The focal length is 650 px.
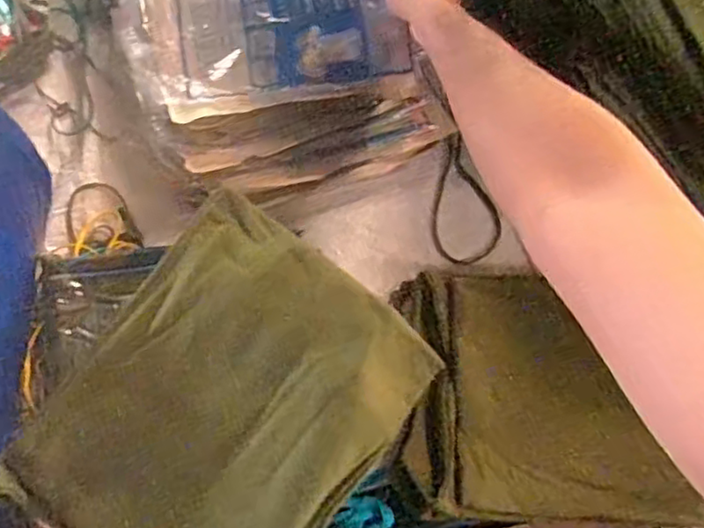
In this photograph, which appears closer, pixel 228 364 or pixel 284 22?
pixel 228 364

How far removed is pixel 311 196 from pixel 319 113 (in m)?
0.088

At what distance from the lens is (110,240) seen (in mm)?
649

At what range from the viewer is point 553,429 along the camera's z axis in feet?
1.999

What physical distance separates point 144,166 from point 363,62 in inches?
9.97

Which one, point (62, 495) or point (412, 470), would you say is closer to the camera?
point (62, 495)

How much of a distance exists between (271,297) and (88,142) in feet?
1.196

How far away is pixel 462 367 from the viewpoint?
2.080ft

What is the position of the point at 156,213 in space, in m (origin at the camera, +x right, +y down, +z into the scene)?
(-0.208, -0.054, 0.649)

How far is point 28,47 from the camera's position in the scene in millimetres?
659

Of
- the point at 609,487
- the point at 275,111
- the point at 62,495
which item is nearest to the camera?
the point at 62,495

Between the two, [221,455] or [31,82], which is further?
[31,82]

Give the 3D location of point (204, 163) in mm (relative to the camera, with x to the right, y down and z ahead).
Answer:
(-154, -104, 636)

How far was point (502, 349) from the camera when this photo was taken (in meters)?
0.631

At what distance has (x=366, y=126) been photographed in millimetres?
692

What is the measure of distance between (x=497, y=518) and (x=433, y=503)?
0.052 meters

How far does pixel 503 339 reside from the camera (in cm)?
63.1

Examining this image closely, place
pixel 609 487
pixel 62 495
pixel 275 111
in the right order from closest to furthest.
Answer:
pixel 62 495 < pixel 609 487 < pixel 275 111

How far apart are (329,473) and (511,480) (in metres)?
0.230

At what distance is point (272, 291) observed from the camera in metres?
0.449

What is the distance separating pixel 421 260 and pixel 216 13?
0.343 m

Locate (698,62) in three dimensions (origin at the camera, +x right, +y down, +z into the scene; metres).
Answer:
(0.265, -0.164, 0.554)

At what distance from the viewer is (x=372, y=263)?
70.0 cm
